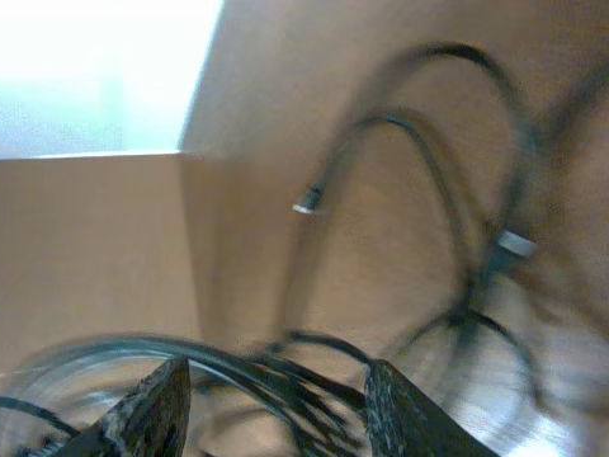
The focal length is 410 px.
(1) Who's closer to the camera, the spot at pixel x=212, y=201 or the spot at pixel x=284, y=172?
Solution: the spot at pixel x=284, y=172
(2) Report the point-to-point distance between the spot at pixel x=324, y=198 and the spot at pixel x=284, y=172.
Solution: about 0.077 m
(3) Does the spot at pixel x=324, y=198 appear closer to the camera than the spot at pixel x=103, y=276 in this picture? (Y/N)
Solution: Y
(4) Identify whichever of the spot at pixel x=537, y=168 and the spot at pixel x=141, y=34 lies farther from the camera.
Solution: the spot at pixel x=141, y=34
